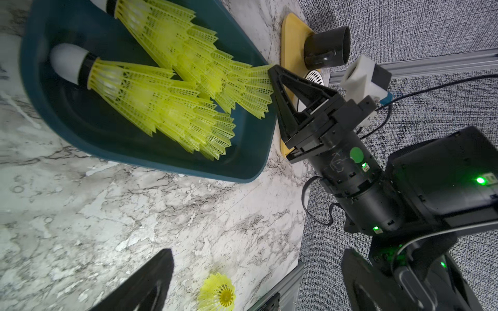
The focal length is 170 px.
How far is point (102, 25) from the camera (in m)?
0.152
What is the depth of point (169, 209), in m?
0.227
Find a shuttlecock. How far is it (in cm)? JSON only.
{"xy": [216, 295], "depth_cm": 30.7}
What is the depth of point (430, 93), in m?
0.551
